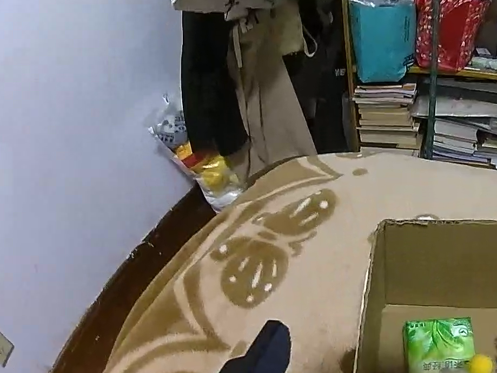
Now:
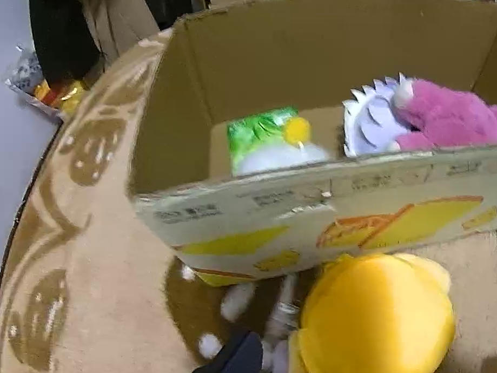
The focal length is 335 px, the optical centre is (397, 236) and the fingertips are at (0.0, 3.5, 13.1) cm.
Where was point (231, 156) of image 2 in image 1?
[409, 356]
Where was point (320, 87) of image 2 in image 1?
[485, 300]
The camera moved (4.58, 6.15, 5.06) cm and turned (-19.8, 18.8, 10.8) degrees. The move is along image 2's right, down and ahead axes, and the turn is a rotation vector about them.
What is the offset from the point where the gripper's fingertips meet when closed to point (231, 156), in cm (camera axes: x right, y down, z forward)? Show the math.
Match in image 1: (409, 356)
Lens distortion: too large to triangulate
Estimated depth ≈ 19.3 cm
Right of the camera ≈ -10.7 cm
Down from the camera ≈ -5.2 cm
From the fingertips = (right, down, depth) - fingertips = (-10.7, -5.2, 19.3) - (0.0, 3.5, 13.1) = (-10.7, -8.7, 6.2) cm
If I closed now, would that point be between the fingertips? no
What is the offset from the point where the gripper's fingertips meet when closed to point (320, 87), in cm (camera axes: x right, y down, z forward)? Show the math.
Match in image 1: (485, 300)
Lens distortion: too large to triangulate
Estimated depth ≈ 24.1 cm
Right of the camera ≈ -6.1 cm
Down from the camera ≈ -11.7 cm
From the fingertips = (right, down, depth) - fingertips = (-6.1, -11.7, 24.1) - (0.0, 3.5, 13.1) = (-6.1, -15.2, 11.0) cm
If I closed now, would that point be between the fingertips? no
